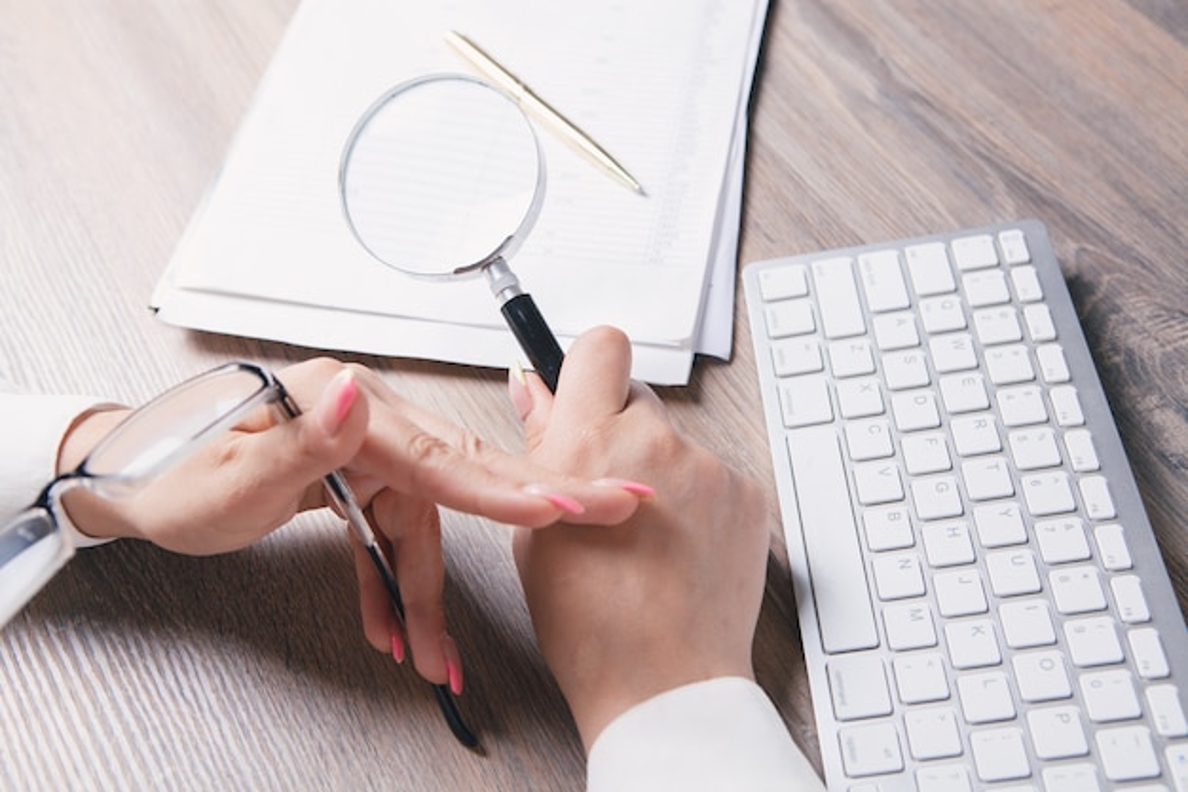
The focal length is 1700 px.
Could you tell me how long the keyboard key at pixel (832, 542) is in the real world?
77 mm
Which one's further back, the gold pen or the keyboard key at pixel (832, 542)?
the gold pen
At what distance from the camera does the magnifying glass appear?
655 mm
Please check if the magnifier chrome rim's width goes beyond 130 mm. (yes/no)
no
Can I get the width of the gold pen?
7 mm
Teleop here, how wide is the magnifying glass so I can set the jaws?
78 mm
